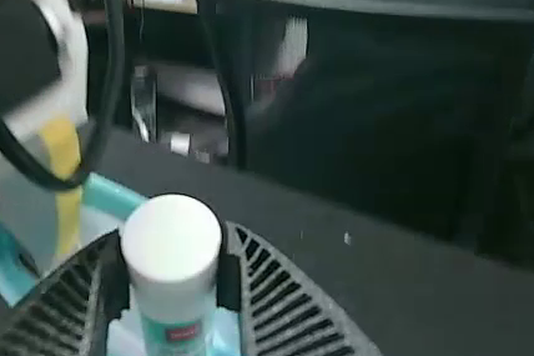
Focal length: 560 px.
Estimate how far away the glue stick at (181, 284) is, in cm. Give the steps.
True size ≈ 1.9 cm
Edges: (131, 280), (213, 288)
Apparent size = √((213 - 131)² + (288 - 280)²) = 82 px
Distance = focal length · true size / apparent size = 560 · 1.9 / 82 = 13.0 cm
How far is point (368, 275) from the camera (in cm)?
40.6
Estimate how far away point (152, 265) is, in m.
0.119
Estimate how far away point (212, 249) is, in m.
0.121
